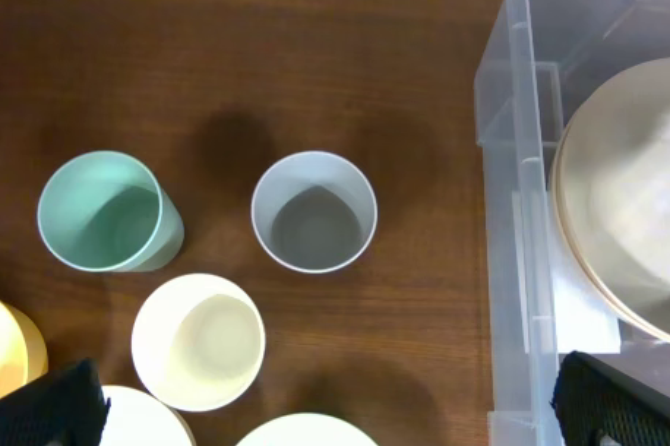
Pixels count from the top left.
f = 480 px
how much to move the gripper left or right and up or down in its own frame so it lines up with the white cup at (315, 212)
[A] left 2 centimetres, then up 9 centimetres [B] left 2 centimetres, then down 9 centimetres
B
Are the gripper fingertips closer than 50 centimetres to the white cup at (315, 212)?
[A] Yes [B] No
A
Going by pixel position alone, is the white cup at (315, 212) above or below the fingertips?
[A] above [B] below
A
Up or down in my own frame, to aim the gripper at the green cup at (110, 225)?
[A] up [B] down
B
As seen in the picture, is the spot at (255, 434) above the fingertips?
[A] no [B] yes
A
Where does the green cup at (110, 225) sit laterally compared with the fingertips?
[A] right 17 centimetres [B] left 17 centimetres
B
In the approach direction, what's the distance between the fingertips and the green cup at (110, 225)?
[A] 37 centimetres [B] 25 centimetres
B
